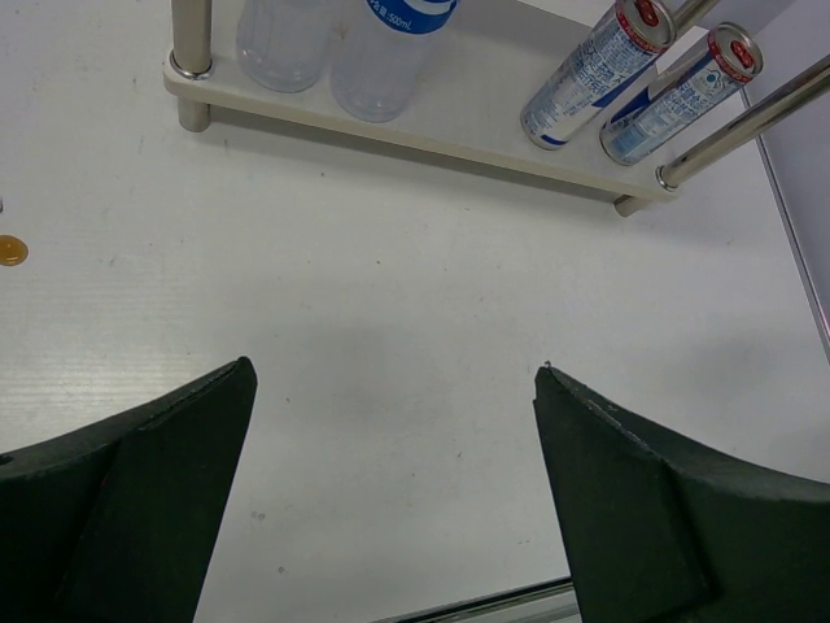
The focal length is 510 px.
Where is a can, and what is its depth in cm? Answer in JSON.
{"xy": [636, 31], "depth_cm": 35.8}
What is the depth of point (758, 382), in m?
0.589
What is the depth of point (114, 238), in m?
0.379
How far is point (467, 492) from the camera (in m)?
0.423
